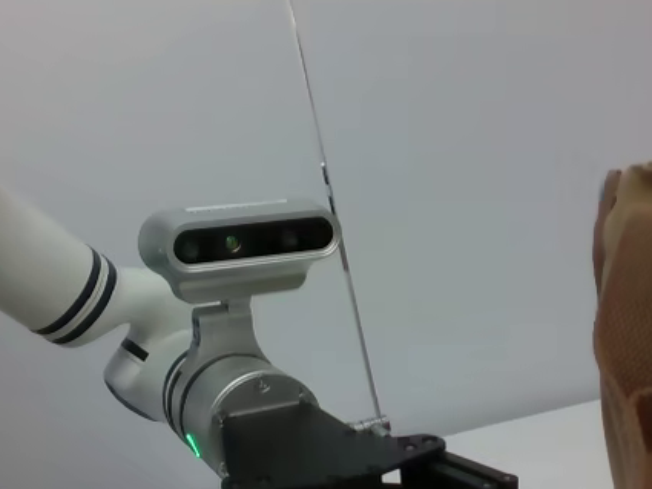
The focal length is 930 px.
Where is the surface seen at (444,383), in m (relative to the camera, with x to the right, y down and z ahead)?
(0.119, 0.141, 0.932)

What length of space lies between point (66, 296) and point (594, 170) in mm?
573

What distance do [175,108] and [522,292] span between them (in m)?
0.39

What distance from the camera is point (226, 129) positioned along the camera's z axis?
87.6 cm

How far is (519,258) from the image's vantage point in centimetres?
92.9

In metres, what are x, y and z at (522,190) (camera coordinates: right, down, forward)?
(0.194, -0.053, 0.921)

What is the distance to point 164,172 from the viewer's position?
34.36 inches

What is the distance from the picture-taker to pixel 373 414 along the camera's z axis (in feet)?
3.04

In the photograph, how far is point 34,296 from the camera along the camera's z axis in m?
0.54

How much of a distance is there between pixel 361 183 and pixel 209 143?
15.0 centimetres

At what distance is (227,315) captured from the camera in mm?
523

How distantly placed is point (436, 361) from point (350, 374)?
8.8cm

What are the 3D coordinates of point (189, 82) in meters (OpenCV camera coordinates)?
(-0.127, -0.151, 0.869)

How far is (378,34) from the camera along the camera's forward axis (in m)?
0.89

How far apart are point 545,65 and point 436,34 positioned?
0.366 feet

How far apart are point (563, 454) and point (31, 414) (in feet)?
1.61

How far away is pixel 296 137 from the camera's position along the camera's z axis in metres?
0.89

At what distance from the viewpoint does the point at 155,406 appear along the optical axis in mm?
572
